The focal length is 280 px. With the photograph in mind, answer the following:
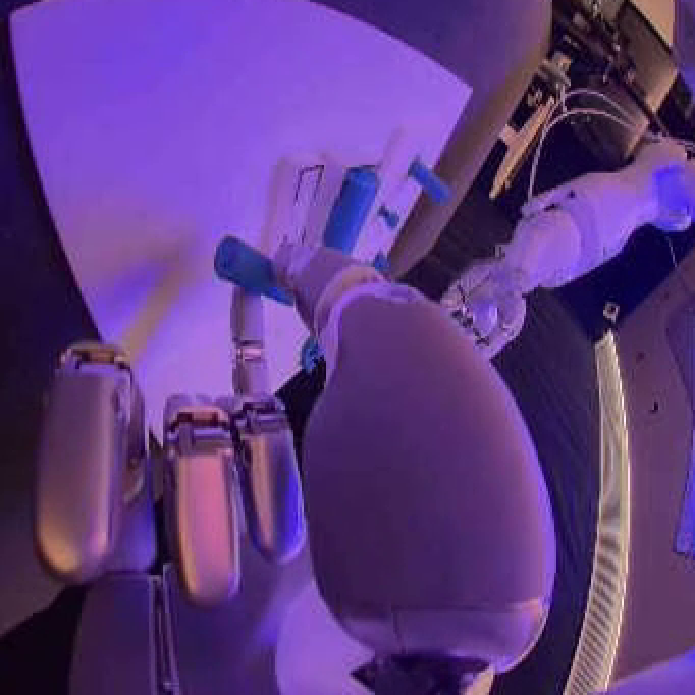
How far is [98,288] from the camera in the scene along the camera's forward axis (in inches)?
3.50

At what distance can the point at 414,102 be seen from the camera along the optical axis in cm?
20.1

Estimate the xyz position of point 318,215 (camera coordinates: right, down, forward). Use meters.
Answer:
(-0.018, -0.072, 0.177)

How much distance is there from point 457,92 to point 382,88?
0.157 metres

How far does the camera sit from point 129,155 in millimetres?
71

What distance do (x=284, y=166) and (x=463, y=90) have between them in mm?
259

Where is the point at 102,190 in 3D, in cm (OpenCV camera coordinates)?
(-8.8, -4.9, 6.9)

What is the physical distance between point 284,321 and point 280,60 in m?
0.201

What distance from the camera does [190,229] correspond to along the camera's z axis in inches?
4.64

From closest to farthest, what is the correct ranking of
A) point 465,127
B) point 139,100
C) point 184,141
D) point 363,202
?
point 139,100 → point 184,141 → point 363,202 → point 465,127

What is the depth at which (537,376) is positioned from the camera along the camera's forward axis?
142.0 centimetres

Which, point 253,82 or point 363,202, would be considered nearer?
point 253,82

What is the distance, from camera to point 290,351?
0.353 meters

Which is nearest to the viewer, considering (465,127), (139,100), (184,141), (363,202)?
(139,100)

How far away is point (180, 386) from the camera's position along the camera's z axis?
189 mm

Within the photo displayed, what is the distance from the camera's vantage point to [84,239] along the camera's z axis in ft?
0.237

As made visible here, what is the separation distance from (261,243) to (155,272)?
2.93 inches

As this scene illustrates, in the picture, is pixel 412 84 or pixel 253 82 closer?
pixel 253 82

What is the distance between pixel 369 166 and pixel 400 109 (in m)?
0.065

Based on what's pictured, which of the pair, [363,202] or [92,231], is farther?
[363,202]

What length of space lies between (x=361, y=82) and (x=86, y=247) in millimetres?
167

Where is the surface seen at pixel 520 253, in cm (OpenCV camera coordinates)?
(26.3, -11.3, 36.8)

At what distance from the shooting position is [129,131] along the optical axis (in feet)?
0.217
